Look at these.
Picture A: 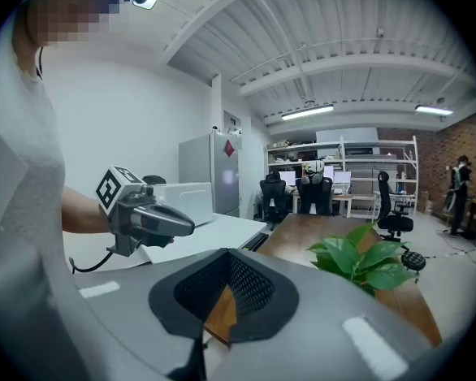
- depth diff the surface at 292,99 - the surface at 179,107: 1.07m.
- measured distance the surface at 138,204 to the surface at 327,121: 4.16m.
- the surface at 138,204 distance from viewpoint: 0.18m.
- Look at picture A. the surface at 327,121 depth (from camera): 2.76m.
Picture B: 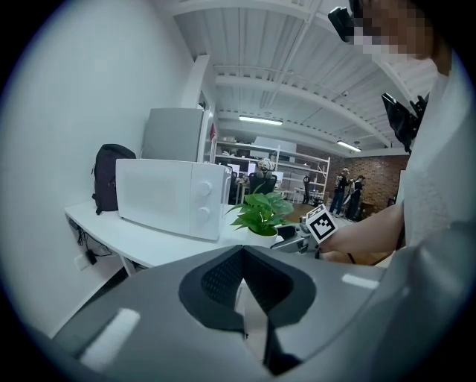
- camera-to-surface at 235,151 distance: 3.78m.
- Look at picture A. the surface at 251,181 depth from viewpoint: 2.58m.
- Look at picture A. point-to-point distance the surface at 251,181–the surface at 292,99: 2.24m.
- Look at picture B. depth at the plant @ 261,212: 0.30m.
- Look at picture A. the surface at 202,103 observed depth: 1.69m.
